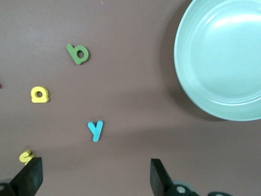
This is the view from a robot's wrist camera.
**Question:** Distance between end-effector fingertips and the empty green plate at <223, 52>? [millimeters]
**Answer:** 233 mm

